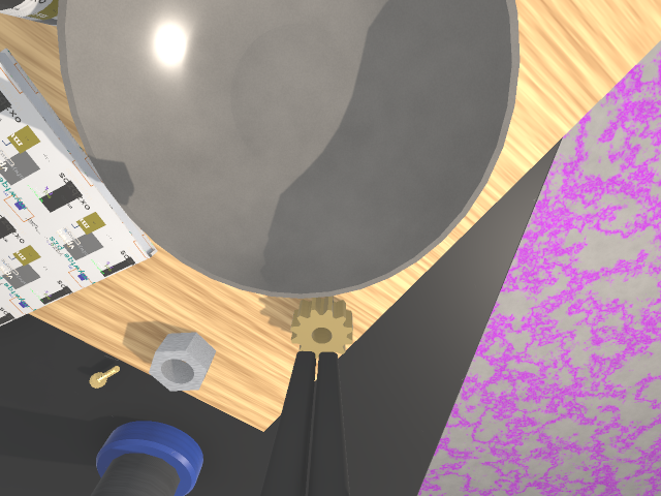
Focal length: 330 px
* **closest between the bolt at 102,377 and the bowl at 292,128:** The bowl.
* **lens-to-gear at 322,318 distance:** 22.1 centimetres.
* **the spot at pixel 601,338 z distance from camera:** 119.2 centimetres.
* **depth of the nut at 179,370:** 25.8 centimetres.
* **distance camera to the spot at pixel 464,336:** 25.0 centimetres.
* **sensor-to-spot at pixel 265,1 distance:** 16.1 centimetres.
